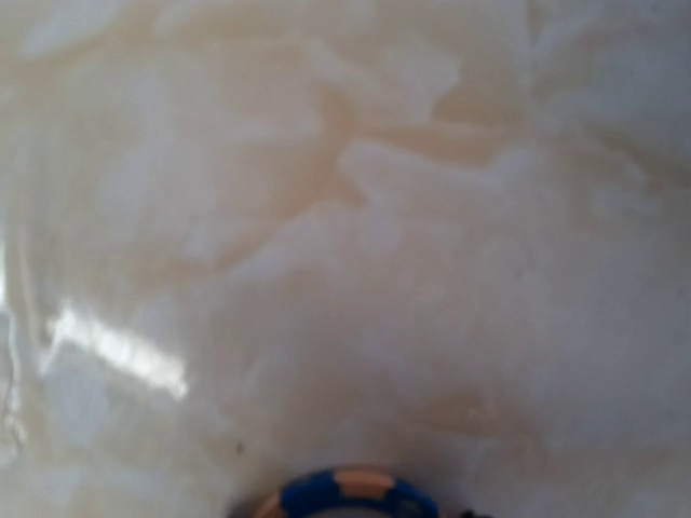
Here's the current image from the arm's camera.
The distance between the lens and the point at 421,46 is 8.2 centimeters.
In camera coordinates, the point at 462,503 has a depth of 9.4 centimeters.
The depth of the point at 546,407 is 9.2 centimeters.
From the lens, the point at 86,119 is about 8.2 centimeters away.
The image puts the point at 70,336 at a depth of 8.8 centimeters.
